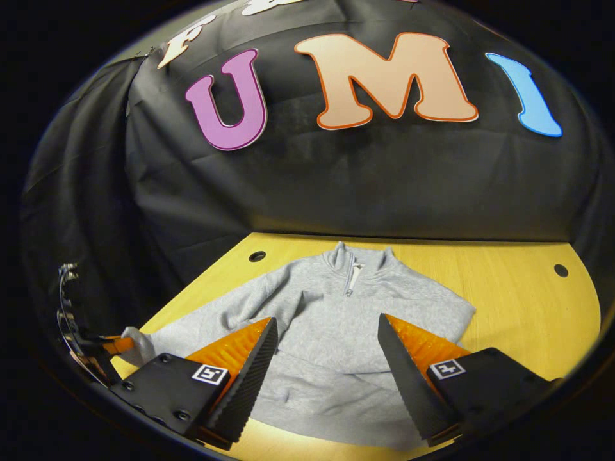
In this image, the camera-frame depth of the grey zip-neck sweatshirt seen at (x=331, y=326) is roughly 301 millimeters.
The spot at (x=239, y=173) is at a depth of 550 millimeters.
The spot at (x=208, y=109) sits 432 millimeters from the camera.
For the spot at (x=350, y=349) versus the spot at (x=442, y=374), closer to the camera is the spot at (x=442, y=374).
